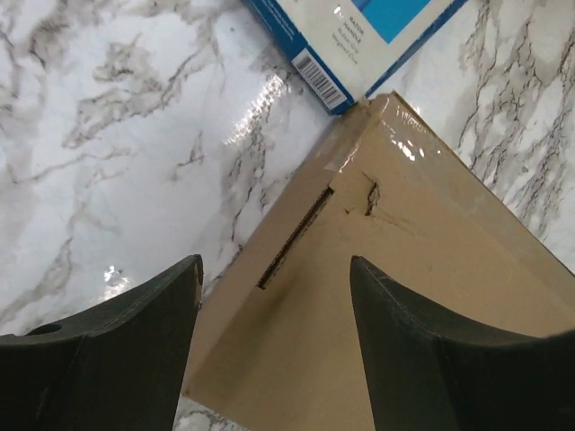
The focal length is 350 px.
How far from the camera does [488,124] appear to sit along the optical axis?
27.9 centimetres

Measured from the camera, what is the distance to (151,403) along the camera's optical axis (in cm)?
9.4

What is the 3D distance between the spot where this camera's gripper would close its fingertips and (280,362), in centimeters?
5.8

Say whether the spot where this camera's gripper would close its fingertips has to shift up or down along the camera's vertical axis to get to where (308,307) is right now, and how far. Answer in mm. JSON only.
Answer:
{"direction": "down", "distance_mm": 25}

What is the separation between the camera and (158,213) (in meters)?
0.21

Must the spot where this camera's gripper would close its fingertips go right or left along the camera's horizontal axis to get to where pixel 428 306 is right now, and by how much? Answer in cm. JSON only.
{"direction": "right", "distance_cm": 4.2}

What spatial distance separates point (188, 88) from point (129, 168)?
0.06 meters

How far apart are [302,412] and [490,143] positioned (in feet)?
0.81

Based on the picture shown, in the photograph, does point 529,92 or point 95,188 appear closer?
point 95,188

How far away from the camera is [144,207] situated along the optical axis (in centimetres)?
20.8

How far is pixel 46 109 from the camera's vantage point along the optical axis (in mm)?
190

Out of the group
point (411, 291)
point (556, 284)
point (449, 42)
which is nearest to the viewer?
point (411, 291)

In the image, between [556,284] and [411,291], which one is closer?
[411,291]

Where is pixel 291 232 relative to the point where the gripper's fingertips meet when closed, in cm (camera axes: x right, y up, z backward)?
(0.7, 1.3, -2.4)

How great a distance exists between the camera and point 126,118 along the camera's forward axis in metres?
0.20

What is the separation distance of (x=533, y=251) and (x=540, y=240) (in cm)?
11.0

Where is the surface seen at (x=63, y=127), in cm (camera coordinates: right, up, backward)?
(-12.5, 5.1, -19.3)

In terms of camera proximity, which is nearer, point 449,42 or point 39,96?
point 39,96

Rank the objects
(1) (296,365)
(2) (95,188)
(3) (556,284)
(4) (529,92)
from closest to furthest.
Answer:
(1) (296,365), (2) (95,188), (3) (556,284), (4) (529,92)

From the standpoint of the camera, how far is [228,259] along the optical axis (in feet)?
0.74

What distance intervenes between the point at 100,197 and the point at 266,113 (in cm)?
11.2

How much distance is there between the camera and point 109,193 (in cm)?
20.2

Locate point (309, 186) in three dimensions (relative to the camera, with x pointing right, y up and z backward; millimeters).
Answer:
(11, 18, -192)

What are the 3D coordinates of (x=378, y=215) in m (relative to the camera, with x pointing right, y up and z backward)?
(0.047, 0.003, -0.185)

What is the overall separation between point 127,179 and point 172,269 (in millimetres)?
103

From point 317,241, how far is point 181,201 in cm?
9.1

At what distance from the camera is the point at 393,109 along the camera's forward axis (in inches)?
7.20
